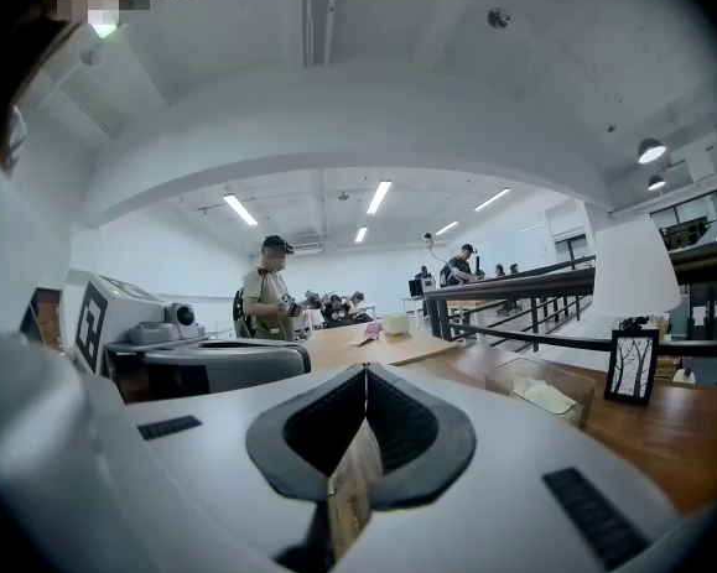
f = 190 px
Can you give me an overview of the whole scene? The gripper is over a wooden table in a bright white room with lights on the ceiling. On the right are a white lampshade, a framed picture of bare trees and a clear container, and on the left is another device with a black and white square marker. Farther back, a person in a cap stands near the table, and more people are beyond them and behind a dark railing.
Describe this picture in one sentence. A wide-angle view from a gripper shows a wooden table in a large white room where several people are standing or sitting in the background.
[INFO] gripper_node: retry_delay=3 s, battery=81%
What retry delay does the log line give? 3 s
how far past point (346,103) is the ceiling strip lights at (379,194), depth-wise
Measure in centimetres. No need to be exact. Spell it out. Two hundred centimetres.
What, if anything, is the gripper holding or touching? It appears to be holding a flat, brownish object between its dark fingers.
